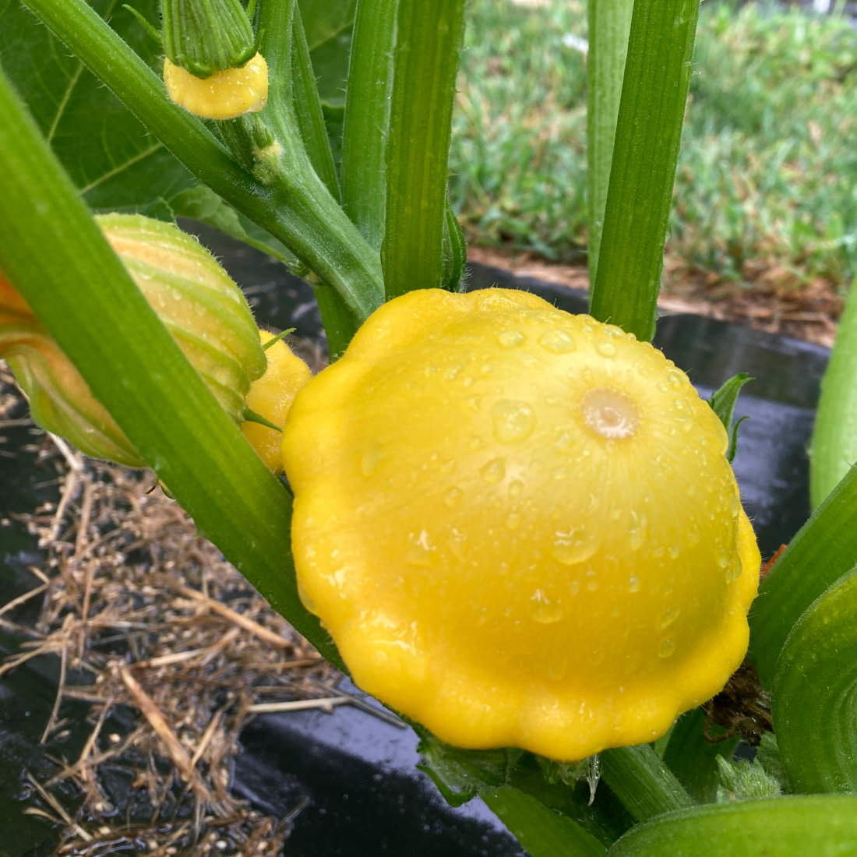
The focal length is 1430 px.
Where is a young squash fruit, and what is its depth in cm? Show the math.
Location: (520, 525)
Opposite edges: (344, 357), (701, 700)
Size in the image = √((701 − 344)² + (700 − 357)²) = 495 px
Actual size ≈ 9.7 cm
Distance from the camera = focal length × actual size ÷ size in the image = 1430 × 9.7 ÷ 495 = 28.0 cm
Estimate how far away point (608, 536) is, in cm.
27.4
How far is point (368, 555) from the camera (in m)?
0.280
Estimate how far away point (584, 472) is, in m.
0.274
